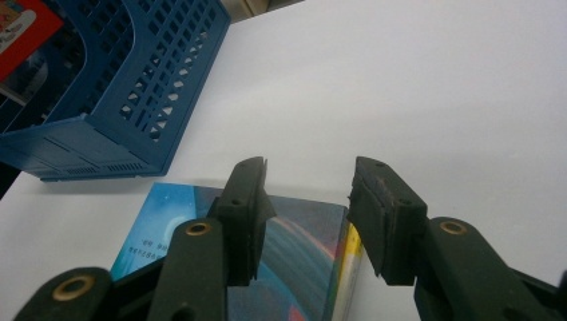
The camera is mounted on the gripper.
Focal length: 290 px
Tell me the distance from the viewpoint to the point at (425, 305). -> I'd say 0.067 m.
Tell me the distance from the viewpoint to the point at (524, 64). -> I'd say 0.200 m.
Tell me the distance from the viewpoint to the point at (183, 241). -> I'd say 0.065 m.
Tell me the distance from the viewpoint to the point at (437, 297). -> I'd say 0.064 m.
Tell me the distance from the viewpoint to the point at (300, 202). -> I'd say 0.179 m.
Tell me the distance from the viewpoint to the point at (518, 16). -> I'd say 0.222 m.
